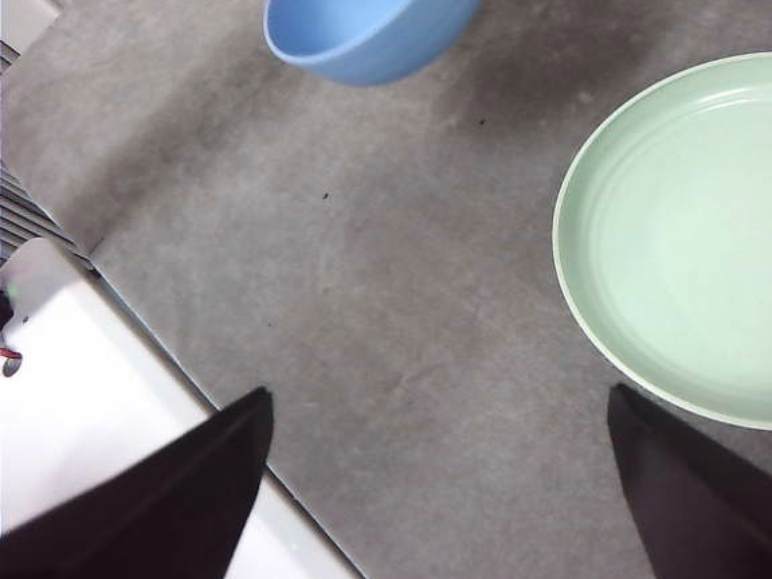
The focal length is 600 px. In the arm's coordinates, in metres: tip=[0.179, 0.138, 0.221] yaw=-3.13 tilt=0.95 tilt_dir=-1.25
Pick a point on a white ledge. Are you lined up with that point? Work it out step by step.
White ledge: pixel (94, 438)
Going straight down, the gripper lands at: (603, 522)
Gap right in the image ≈ -0.330 m
Gap up in the image ≈ 0.061 m
Image right, in the arm's axes = (cos(yaw), sin(yaw)) = (cos(-3.13), sin(-3.13)) = (-1.000, -0.012)
Image up, in the arm's axes = (-sin(yaw), cos(yaw)) = (0.012, -1.000)
Move = gap right × image right + gap up × image up = -0.330 × (-1.000, -0.012) + 0.061 × (0.012, -1.000) = (0.331, -0.057) m
Target = tip + move = (0.179, 0.138) + (0.331, -0.057) = (0.510, 0.081) m
Distance to move = √(0.331² + (-0.057)²) = 0.336 m
Lined up (within 0.02 m)? 0.336 ≥ 0.02, so no
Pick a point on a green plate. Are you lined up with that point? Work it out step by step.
Green plate: pixel (725, 237)
Going straight down, the gripper lands at: (603, 522)
Gap right in the image ≈ 0.081 m
Gap up in the image ≈ 0.133 m
Image right, in the arm's axes = (cos(yaw), sin(yaw)) = (cos(-3.13), sin(-3.13)) = (-1.000, -0.012)
Image up, in the arm's axes = (-sin(yaw), cos(yaw)) = (0.012, -1.000)
Move = gap right × image right + gap up × image up = 0.081 × (-1.000, -0.012) + 0.133 × (0.012, -1.000) = (-0.079, -0.134) m
Target = tip + move = (0.179, 0.138) + (-0.079, -0.134) = (0.100, 0.004) m
Distance to move = √((-0.079)² + (-0.134)²) = 0.156 m
Lined up (within 0.02 m)? 0.156 ≥ 0.02, so no
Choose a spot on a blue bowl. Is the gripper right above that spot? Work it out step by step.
Blue bowl: pixel (377, 0)
Going straight down, the gripper lands at: (603, 522)
Gap right in the image ≈ -0.087 m
Gap up in the image ≈ 0.289 m
Image right, in the arm's axes = (cos(yaw), sin(yaw)) = (cos(-3.13), sin(-3.13)) = (-1.000, -0.012)
Image up, in the arm's axes = (-sin(yaw), cos(yaw)) = (0.012, -1.000)
Move = gap right × image right + gap up × image up = -0.087 × (-1.000, -0.012) + 0.289 × (0.012, -1.000) = (0.090, -0.288) m
Target = tip + move = (0.179, 0.138) + (0.090, -0.288) = (0.269, -0.150) m
Distance to move = √(0.090² + (-0.288)²) = 0.302 m
Lined up (within 0.02 m)? 0.302 ≥ 0.02, so no
